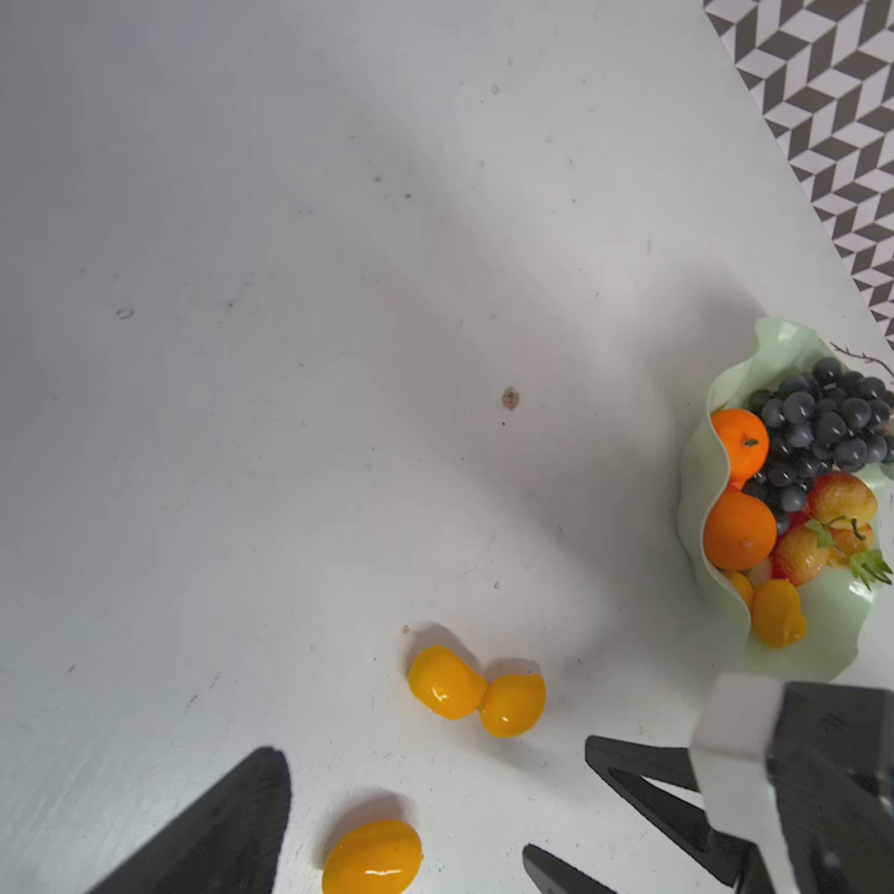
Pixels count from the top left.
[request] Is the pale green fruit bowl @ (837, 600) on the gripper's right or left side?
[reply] right
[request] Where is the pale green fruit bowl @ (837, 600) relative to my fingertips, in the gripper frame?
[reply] right 0.245 m, down 0.157 m, forward 0.229 m
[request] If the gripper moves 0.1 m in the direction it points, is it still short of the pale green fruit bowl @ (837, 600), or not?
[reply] yes
